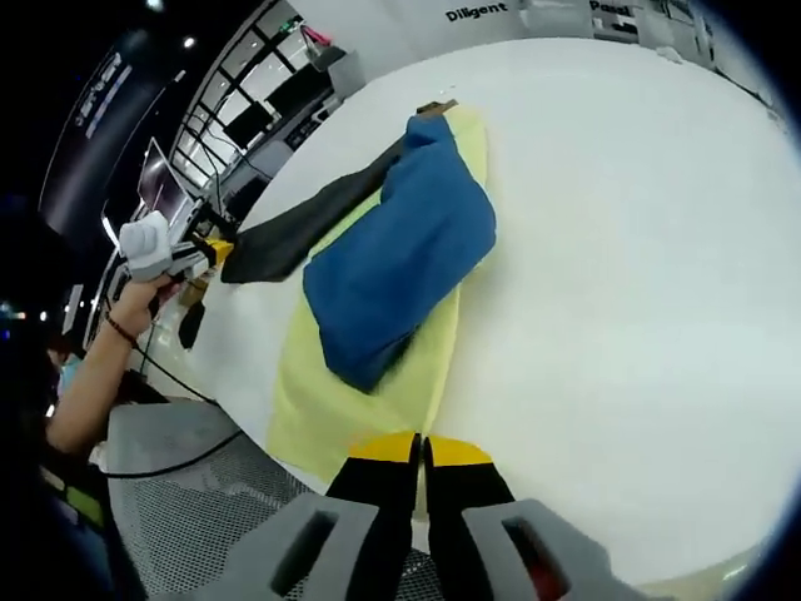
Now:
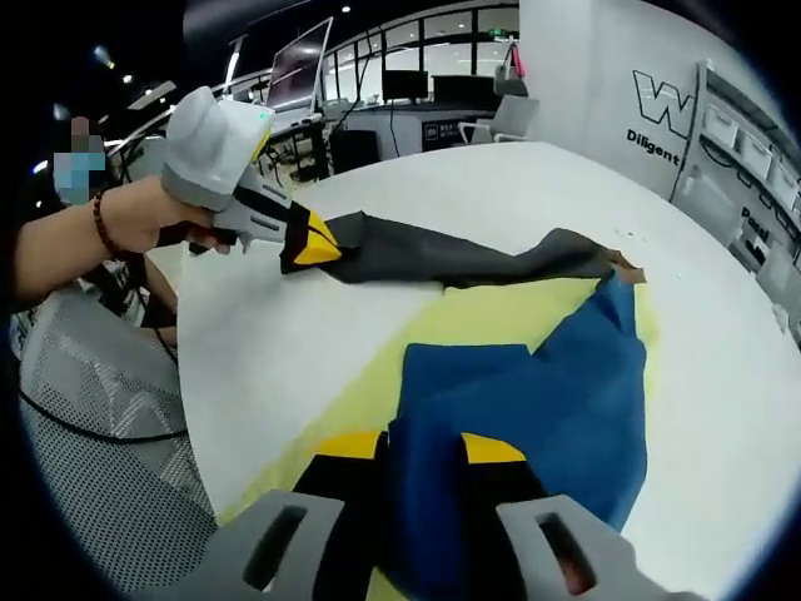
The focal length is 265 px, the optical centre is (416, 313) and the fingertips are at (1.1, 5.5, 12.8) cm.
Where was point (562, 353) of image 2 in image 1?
[396, 186]
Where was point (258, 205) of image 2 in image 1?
[185, 254]
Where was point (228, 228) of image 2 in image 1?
[179, 271]
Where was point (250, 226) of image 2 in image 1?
[188, 262]
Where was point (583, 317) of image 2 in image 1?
[403, 157]
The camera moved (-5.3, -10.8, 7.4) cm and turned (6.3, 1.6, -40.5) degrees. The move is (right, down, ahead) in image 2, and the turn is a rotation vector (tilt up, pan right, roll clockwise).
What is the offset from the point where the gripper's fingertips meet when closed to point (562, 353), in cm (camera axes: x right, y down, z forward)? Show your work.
Same point in image 1: (396, 186)
Lens distortion: too large to triangulate
Estimated depth: about 16.1 cm
Right of the camera: about 10.0 cm
Down from the camera: about 2.7 cm
From the fingertips = (right, down, depth) - fingertips = (10.0, 2.7, 16.1) - (1.1, 5.5, 12.8) = (8.9, -2.8, 3.3) cm
Is that point where the fingertips would close? no
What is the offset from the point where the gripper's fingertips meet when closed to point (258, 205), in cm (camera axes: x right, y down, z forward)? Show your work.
Same point in image 1: (185, 254)
Lens distortion: too large to triangulate
Estimated depth: about 17.8 cm
Right of the camera: about -13.1 cm
Down from the camera: about -8.9 cm
From the fingertips = (right, down, depth) - fingertips = (-13.1, -8.9, 17.8) - (1.1, 5.5, 12.8) = (-14.2, -14.4, 5.0) cm
Is that point where the fingertips would close? no
